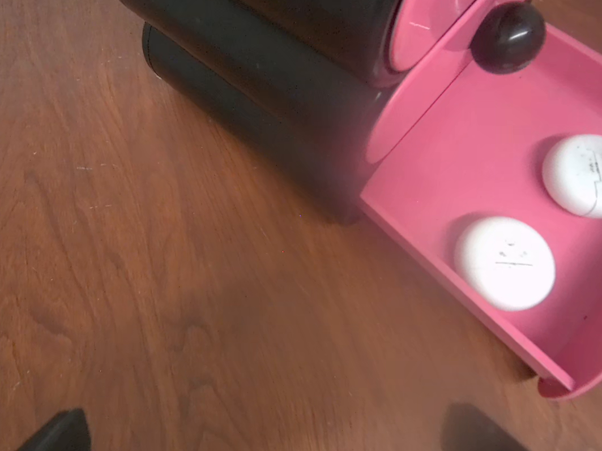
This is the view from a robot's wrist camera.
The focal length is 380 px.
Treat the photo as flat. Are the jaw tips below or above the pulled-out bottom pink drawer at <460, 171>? Below
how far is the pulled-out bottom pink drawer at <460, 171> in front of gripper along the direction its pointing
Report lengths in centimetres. Around 17.2 cm
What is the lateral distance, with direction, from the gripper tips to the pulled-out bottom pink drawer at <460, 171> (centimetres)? 12.7 cm to the right
